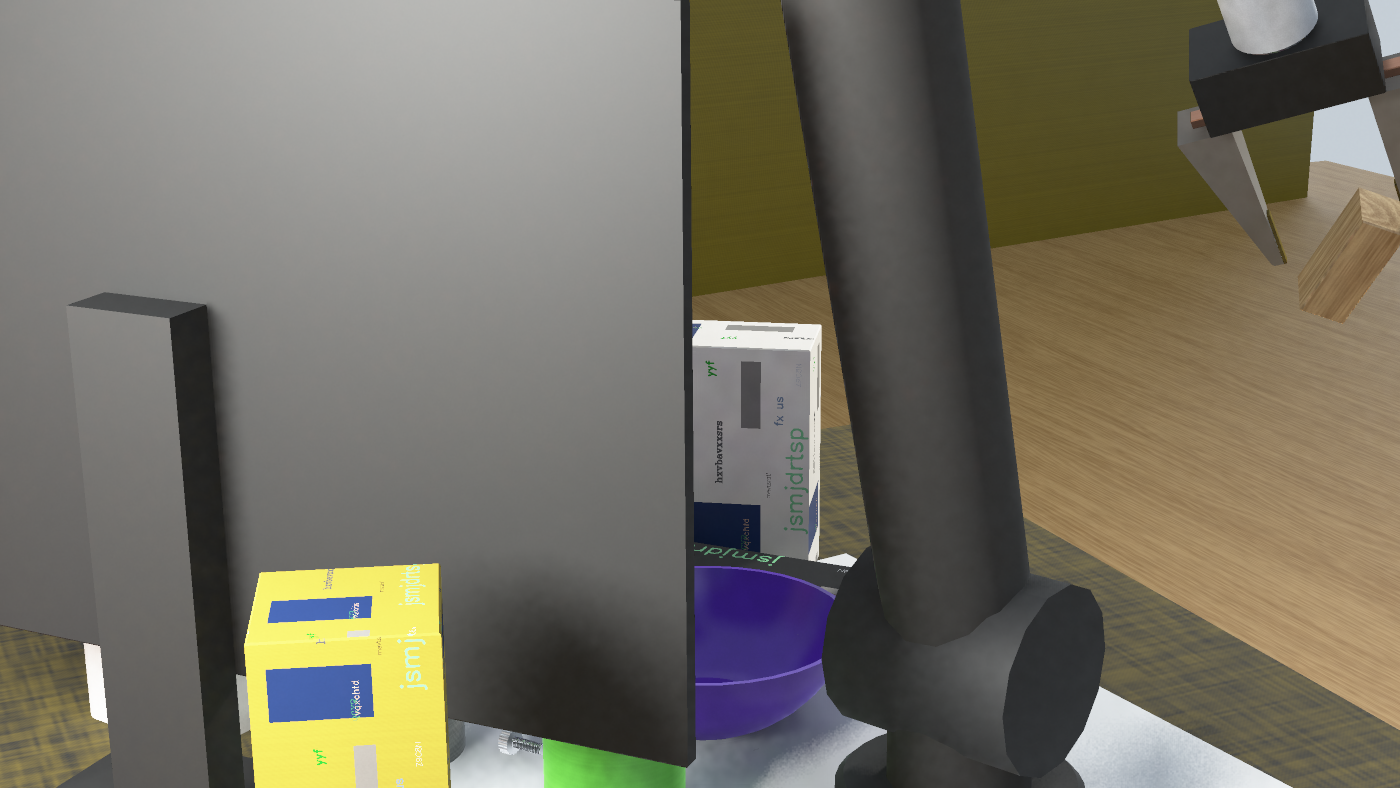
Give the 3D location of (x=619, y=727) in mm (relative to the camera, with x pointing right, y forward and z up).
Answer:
(-33, 860, -139)

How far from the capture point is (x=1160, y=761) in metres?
1.082

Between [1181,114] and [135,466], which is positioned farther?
[1181,114]

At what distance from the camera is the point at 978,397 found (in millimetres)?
875

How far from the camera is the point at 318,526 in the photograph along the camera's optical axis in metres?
0.898

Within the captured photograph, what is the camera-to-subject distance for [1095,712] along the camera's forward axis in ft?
3.732

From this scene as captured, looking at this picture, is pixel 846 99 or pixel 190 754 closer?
pixel 846 99

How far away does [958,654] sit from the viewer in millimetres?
925

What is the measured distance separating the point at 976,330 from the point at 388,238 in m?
0.246

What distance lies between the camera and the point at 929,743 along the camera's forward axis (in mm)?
956

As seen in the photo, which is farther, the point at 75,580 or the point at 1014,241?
the point at 1014,241

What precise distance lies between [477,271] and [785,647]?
0.420 m

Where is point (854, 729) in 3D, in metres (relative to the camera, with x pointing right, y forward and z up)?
(0.084, 1.120, -0.181)

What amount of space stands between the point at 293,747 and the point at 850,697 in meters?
0.308

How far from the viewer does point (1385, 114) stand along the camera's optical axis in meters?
1.161

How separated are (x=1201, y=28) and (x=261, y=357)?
0.594 m

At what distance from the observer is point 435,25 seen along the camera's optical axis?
2.643ft
